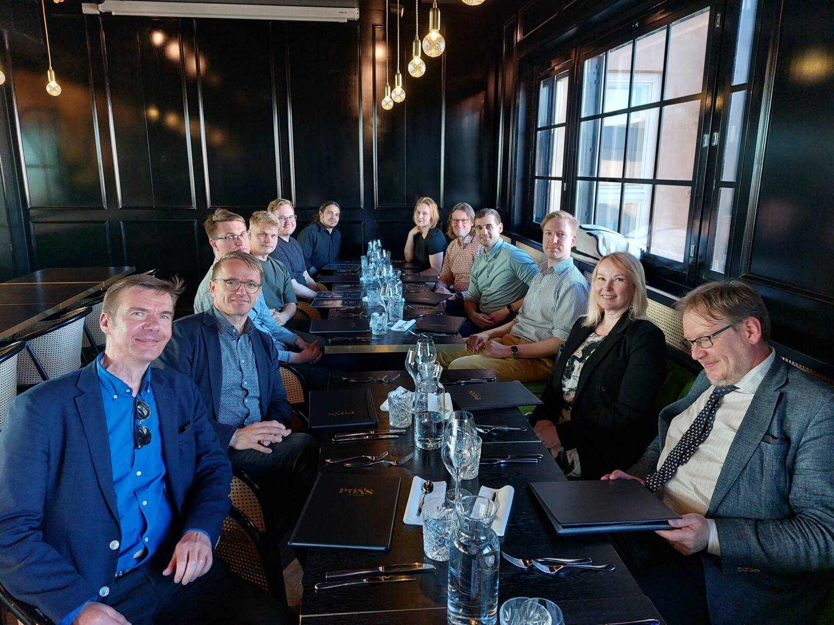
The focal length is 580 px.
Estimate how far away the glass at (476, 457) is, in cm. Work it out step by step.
Opposite edges: (480, 437), (463, 480)
Real size ≈ 13.0 cm
Size in the image = √((480 - 463)² + (480 - 437)²) = 46 px
Depth = focal length × real size / size in the image = 580 × 13.0 / 46 = 163.9 cm
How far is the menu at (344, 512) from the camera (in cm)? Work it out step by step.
Opposite edges: (289, 543), (399, 478)
Real size ≈ 32.6 cm
Size in the image = √((399 - 289)² + (543 - 478)²) = 128 px
Depth = focal length × real size / size in the image = 580 × 32.6 / 128 = 147.7 cm
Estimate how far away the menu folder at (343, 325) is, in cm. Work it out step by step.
Opposite edges: (310, 326), (369, 324)
Real size ≈ 31.9 cm
Size in the image = √((369 - 310)² + (326 - 324)²) = 59 px
Depth = focal length × real size / size in the image = 580 × 31.9 / 59 = 313.6 cm
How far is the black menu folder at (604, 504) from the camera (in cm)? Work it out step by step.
Opposite edges: (529, 484), (679, 516)
Real size ≈ 40.3 cm
Size in the image = √((679 - 529)² + (516 - 484)²) = 153 px
Depth = focal length × real size / size in the image = 580 × 40.3 / 153 = 152.8 cm
